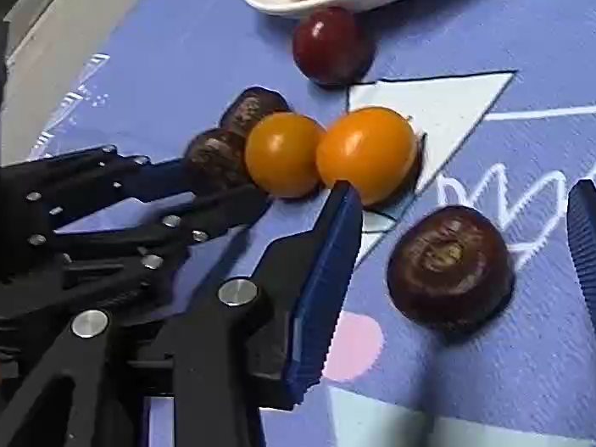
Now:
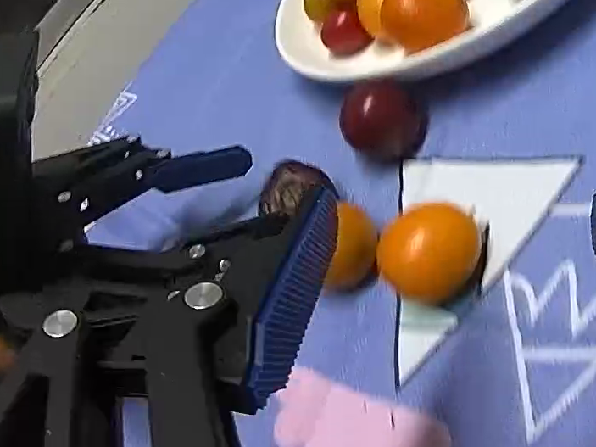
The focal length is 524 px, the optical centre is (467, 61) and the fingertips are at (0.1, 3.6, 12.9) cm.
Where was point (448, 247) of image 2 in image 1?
[383, 149]
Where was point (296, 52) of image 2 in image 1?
out of view
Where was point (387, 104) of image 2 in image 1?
[336, 30]
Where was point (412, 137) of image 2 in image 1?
[359, 63]
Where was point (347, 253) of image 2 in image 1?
[293, 163]
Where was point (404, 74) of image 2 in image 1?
[353, 1]
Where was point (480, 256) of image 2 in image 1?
[414, 161]
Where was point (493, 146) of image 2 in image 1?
[434, 66]
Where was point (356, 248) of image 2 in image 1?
[304, 160]
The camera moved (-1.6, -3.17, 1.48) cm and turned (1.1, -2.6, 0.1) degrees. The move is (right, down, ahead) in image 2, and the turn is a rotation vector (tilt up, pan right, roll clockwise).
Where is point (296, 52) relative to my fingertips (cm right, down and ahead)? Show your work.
Match in image 1: out of view, so can't triangulate
Depth by eye ~ 31.8 cm
Right of the camera ~ -10.8 cm
Down from the camera ~ -0.6 cm
From the fingertips = (right, down, depth) - fingertips = (-10.8, -0.6, 31.8) - (0.1, 3.6, 12.9) = (-10.9, -4.2, 18.9) cm
Between the fingers? no
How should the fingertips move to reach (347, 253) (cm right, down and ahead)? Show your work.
Match in image 1: (293, 163)
Lens distortion: too large to triangulate
Depth by eye ~ 19.7 cm
Right of the camera ~ -4.9 cm
Down from the camera ~ 7.7 cm
From the fingertips = (right, down, depth) - fingertips = (-4.9, 7.7, 19.7) - (0.1, 3.6, 12.9) = (-5.0, 4.1, 6.8) cm
Between the fingers? no
